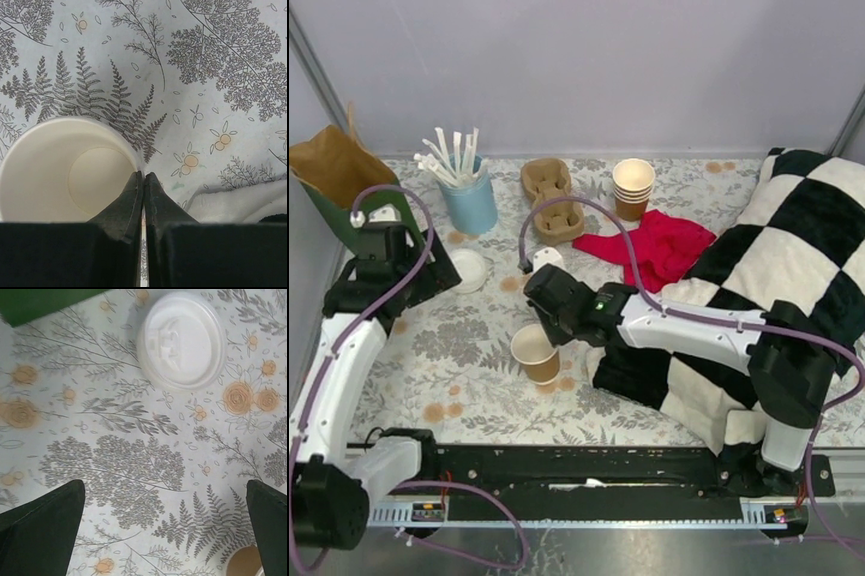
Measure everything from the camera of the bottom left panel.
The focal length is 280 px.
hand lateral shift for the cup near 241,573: right: 8 cm
